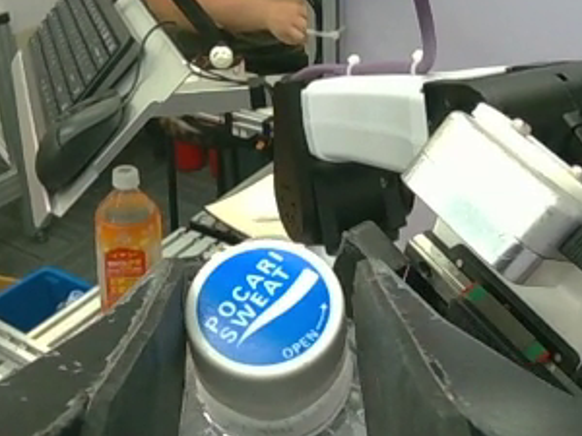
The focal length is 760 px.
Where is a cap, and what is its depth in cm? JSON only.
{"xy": [264, 305], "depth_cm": 13.3}
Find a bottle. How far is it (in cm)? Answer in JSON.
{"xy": [127, 218], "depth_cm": 90.3}
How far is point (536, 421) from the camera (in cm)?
6.9
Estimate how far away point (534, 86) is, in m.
0.306
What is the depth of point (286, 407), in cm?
13.3
